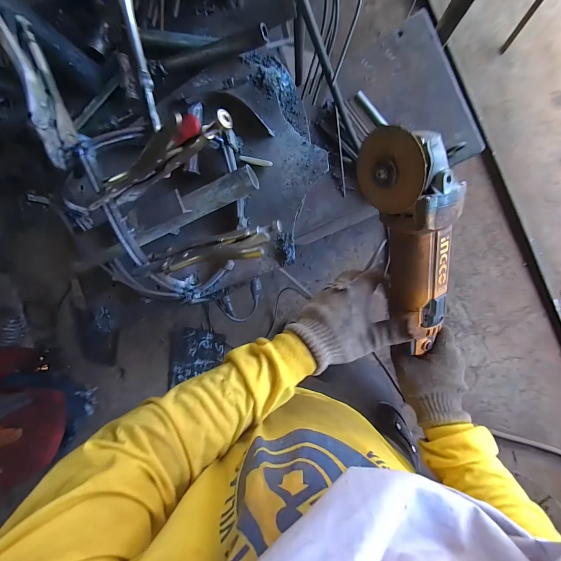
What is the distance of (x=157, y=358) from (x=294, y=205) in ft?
4.153

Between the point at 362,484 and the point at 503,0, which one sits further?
the point at 503,0

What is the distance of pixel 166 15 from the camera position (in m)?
0.424

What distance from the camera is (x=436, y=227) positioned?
30.0 cm

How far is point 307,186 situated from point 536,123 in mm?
1165

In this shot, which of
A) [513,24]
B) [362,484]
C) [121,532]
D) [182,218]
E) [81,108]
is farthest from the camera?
[513,24]

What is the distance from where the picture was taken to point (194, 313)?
1.333 metres

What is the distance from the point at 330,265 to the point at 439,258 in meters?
0.904

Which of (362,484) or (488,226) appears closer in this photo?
(362,484)

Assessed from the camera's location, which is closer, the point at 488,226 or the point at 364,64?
the point at 364,64

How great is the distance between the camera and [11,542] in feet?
0.595

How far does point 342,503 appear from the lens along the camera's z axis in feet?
0.550

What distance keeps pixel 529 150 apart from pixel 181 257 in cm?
131.7

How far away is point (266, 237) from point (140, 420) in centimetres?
20.8

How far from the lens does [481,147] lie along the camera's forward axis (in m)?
0.609

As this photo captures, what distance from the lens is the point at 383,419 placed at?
1.506 ft

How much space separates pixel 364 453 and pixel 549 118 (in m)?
1.357

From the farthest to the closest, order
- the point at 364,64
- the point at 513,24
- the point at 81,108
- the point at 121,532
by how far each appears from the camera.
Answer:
1. the point at 513,24
2. the point at 364,64
3. the point at 81,108
4. the point at 121,532

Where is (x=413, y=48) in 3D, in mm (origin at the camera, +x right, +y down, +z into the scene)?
(280, -490, 619)

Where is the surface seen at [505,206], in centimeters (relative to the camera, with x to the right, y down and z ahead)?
(80.9, -26.5, 105.5)

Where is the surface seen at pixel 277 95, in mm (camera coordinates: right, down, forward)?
(-4, -247, 392)

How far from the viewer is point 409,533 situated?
18.4 cm

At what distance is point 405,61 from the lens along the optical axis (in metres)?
0.618
